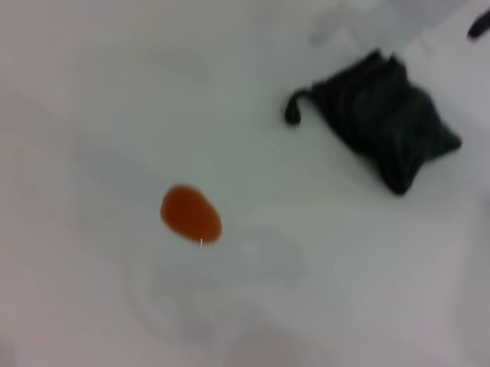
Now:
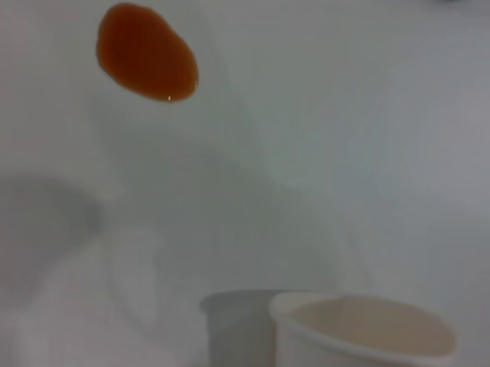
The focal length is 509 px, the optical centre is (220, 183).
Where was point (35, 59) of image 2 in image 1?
[122, 204]
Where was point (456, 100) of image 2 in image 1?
[403, 255]
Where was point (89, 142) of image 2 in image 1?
[148, 257]
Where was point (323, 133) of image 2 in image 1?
[305, 268]
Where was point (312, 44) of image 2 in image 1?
[299, 208]
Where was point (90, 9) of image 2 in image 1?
[159, 176]
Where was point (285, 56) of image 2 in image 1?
[281, 214]
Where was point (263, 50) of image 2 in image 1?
[266, 209]
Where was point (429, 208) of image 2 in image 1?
[381, 331]
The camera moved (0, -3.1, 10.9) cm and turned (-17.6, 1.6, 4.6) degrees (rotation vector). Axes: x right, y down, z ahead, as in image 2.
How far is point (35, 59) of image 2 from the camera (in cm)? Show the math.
Same point in image 1: (122, 204)
Lens distortion: small
Corrected for the turn = (122, 204) rotated by (17.6, -1.6, -4.6) degrees = (99, 53)
Disparity in x = 99 − 35 = 64 px
Pixels from centre = 99 − 220 = -121 px
Depth = (focal length × move right − pixels from centre × move ahead) / disparity = (509 × 0 − (-121) × 10.9) / 64 = (0 − (-1318.9)) / 64 = 1318.9 / 64 = 20.6 cm
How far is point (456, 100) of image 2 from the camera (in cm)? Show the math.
Same point in image 1: (403, 255)
Lens distortion: small
Corrected for the turn = (403, 255) rotated by (17.6, -1.6, -4.6) degrees = (387, 83)
Disparity in x = 387 − 456 = -69 px
Pixels from centre = 387 − 220 = 167 px
Depth = (focal length × move right − pixels from centre × move ahead) / disparity = (509 × 0 − 167 × 10.9) / (-69) = (0 − 1820.3) / (-69) = -1820.3 / (-69) = 26.4 cm
